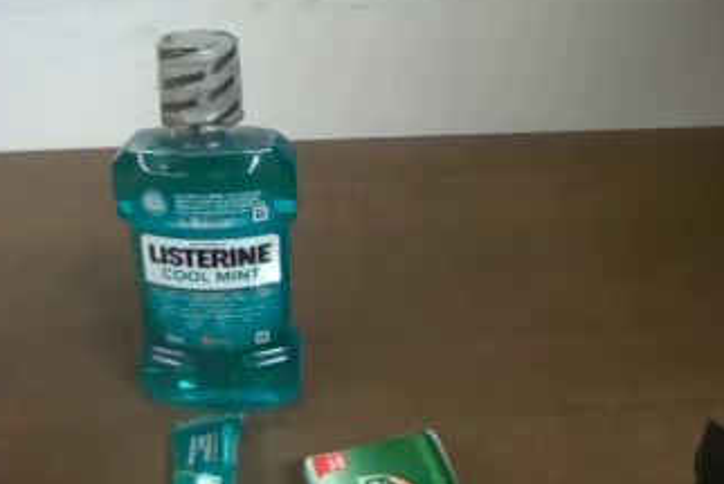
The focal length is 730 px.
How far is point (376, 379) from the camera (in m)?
0.365
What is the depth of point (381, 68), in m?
0.611
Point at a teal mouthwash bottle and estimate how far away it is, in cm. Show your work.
Location: (203, 172)
Edge pixels: (127, 220), (294, 216)
Size in pixels = √((294 - 127)² + (220 - 216)²) = 167 px
Physical size ≈ 6.8 cm
Depth = focal length · physical size / size in pixels = 730 · 6.8 / 167 = 29.7 cm
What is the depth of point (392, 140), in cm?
63.1
